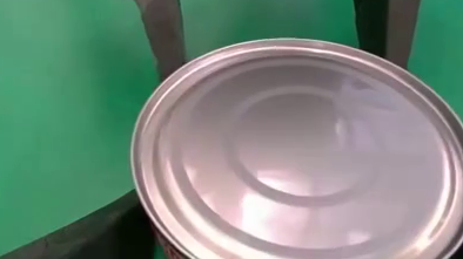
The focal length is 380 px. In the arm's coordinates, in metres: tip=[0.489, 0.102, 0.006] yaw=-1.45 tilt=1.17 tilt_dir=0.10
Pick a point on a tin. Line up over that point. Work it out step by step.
Tin: at (306, 165)
Going straight down, the gripper lands at: (298, 202)
Offset right in the image ≈ -0.002 m
Offset up in the image ≈ -0.010 m, after correcting for the viewing angle (in raw pixels, the point is above the landing spot)
Image right, in the arm's axes = (cos(yaw), sin(yaw)) = (cos(-1.45), sin(-1.45)) = (0.121, -0.993)
Image up, in the arm's axes = (-sin(yaw), cos(yaw)) = (0.993, 0.121)
Move = offset right × image right + offset up × image up = -0.002 × (0.121, -0.993) + (-0.010) × (0.993, 0.121) = (-0.010, 0.001) m
New position = tip + move = (0.489, 0.102) + (-0.010, 0.001) = (0.479, 0.103) m
Distance to move = √((-0.010)² + 0.001²) = 0.010 m
Lined up before the move (within 0.02 m)? 0.010 < 0.02, so yes
